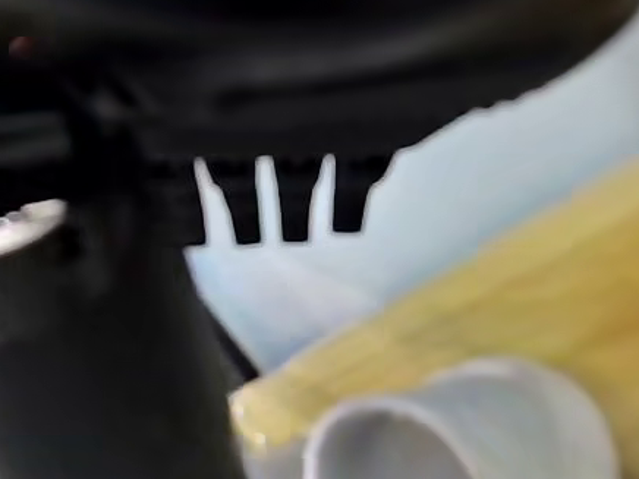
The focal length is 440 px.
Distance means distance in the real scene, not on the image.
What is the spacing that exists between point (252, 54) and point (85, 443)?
0.199 feet

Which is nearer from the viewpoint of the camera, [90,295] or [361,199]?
[90,295]

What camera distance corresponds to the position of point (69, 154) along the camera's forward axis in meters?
0.053

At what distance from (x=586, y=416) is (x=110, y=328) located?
201mm

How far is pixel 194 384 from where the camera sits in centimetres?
7.4

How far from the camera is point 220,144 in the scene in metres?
0.063

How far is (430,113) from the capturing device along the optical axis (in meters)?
0.063

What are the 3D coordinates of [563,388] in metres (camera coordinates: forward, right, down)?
(0.198, 0.105, 0.065)

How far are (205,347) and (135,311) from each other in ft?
0.060

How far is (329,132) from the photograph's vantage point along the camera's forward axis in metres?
0.065

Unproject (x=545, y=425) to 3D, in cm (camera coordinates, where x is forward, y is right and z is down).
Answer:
(17.5, 8.7, 7.2)

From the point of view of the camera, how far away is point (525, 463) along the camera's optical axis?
0.155m

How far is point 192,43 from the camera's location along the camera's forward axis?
4.7 cm

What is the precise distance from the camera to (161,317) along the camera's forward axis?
66mm

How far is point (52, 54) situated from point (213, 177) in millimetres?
64

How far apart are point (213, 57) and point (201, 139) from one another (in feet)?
0.049

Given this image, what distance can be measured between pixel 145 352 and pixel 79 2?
0.047 meters

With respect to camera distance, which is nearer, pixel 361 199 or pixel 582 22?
pixel 582 22

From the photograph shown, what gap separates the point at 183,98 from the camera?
54 millimetres

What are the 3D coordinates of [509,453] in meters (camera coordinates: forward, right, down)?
(0.153, 0.064, 0.073)
